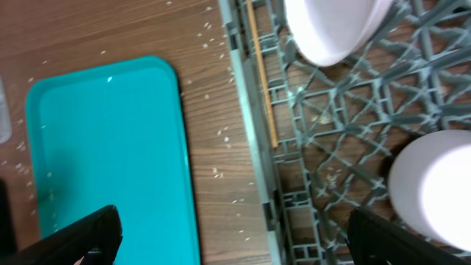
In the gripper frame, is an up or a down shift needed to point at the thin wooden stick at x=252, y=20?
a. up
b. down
a

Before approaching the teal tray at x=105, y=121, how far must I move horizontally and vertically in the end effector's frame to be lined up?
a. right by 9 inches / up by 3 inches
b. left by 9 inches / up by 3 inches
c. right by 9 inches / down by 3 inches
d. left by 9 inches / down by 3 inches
d

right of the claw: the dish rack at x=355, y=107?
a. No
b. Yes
b

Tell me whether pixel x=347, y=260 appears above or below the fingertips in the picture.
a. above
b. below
b

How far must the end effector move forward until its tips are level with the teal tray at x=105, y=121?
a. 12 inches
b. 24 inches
a

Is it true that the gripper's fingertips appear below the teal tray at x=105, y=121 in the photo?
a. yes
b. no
a

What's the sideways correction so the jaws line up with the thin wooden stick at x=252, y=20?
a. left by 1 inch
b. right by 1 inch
b

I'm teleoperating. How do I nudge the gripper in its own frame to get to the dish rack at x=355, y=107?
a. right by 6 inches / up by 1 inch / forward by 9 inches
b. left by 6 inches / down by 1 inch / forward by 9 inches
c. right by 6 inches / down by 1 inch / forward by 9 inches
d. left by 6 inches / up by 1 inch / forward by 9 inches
c

